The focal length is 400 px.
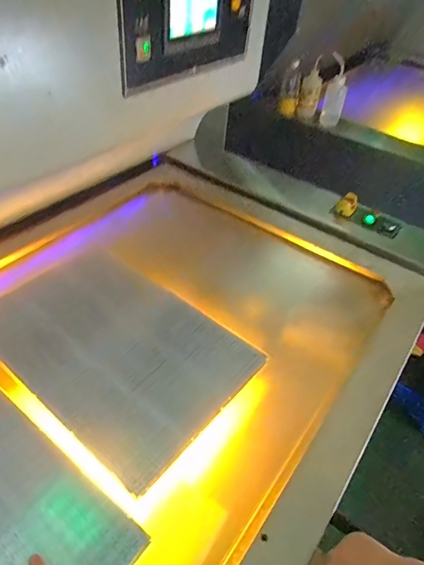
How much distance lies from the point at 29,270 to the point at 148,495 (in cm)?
64.4

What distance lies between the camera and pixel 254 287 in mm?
1230

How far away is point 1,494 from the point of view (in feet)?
1.974

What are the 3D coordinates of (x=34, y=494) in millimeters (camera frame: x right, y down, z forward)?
(-261, 312, 596)

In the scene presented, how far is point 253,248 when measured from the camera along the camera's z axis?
1.162 m

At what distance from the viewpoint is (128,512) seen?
1.888 ft

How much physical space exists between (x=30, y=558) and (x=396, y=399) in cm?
164.4

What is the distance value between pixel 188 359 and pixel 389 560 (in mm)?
464

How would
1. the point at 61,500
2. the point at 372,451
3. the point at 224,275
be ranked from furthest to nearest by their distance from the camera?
the point at 372,451 > the point at 224,275 > the point at 61,500

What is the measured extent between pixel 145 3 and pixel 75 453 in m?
0.779

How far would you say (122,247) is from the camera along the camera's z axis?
1276 mm

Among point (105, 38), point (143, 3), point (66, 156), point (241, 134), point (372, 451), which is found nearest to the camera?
point (143, 3)

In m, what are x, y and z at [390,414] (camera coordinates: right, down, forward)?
(0.791, 0.585, 1.795)

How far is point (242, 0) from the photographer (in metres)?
0.936

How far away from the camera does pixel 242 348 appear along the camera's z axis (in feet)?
2.658

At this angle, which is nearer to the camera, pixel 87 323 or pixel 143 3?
pixel 143 3

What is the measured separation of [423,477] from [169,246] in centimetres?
155.4

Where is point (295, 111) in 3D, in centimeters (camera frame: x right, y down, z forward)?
(34.4, -70.5, 167.2)

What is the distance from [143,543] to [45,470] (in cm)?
18.5

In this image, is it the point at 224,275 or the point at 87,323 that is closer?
the point at 87,323

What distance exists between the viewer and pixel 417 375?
1685 mm

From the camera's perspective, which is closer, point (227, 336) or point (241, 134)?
point (227, 336)

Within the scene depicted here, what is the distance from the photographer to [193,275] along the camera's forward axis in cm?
129.2
